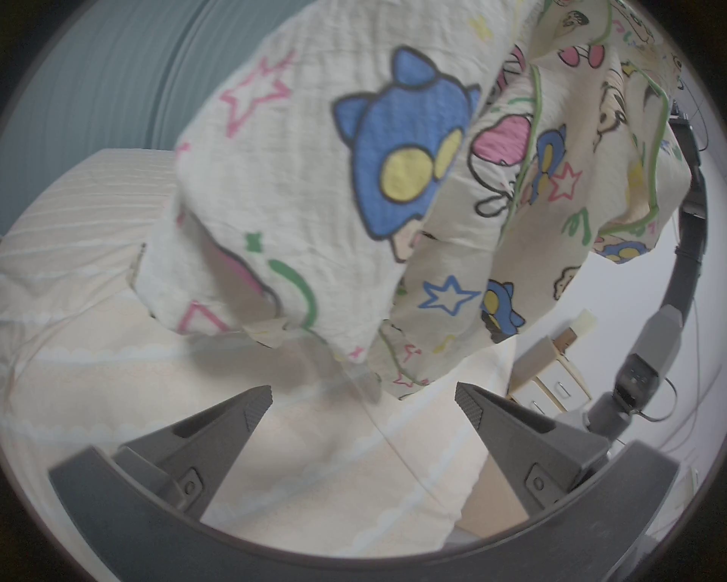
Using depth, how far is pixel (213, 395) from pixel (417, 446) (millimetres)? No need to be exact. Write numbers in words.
two hundred twenty-three millimetres

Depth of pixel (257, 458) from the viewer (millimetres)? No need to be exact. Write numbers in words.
one hundred nineteen millimetres

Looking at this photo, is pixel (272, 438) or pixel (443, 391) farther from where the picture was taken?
pixel (443, 391)

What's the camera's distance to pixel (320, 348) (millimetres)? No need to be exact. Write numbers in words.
two hundred forty-three millimetres

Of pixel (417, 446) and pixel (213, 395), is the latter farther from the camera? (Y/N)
N

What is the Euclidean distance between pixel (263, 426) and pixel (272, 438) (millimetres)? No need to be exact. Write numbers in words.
fourteen millimetres

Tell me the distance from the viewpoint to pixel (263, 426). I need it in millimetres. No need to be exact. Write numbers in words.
one hundred forty-two millimetres

